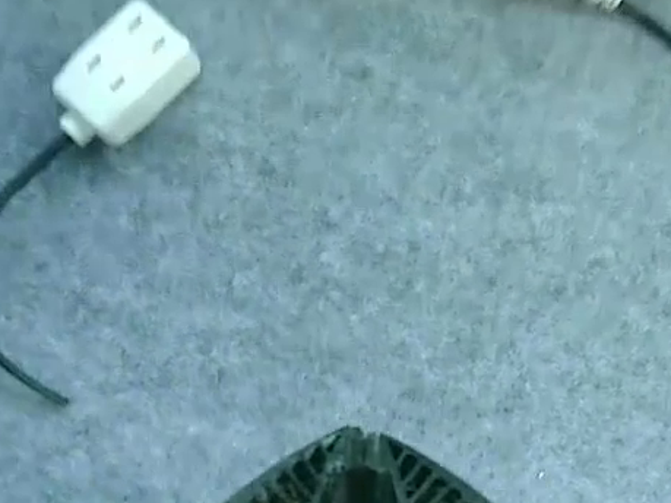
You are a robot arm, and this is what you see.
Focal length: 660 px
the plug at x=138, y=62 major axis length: 6 cm.
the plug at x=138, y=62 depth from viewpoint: 24 cm.
